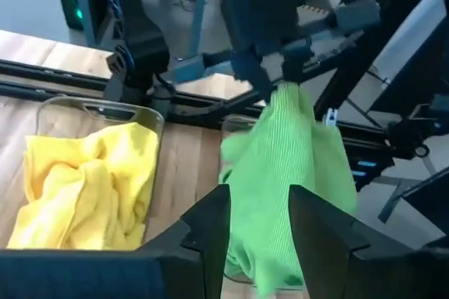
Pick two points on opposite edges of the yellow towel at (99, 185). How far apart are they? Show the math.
Actual size ~ 15.4 cm
Edge pixels: (25, 184), (152, 187)
Size in pixels = sqrt((152 - 25)**2 + (187 - 184)**2) = 127 px
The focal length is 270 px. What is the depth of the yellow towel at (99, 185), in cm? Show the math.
Distance from the camera = focal length * actual size / size in pixels = 270 * 15.4 / 127 = 32.7 cm
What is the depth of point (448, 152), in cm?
223.5
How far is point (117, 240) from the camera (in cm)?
32.4
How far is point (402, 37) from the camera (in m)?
2.385
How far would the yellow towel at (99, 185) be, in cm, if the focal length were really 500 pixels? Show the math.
Distance from the camera = focal length * actual size / size in pixels = 500 * 15.4 / 127 = 60.6 cm
